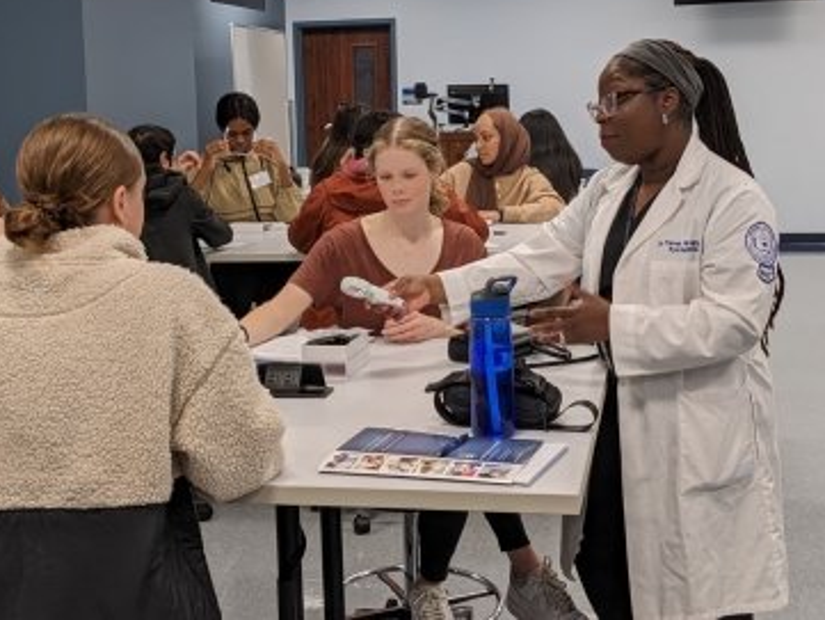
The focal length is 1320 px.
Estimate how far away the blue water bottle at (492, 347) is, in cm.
214.3
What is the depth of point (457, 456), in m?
1.987
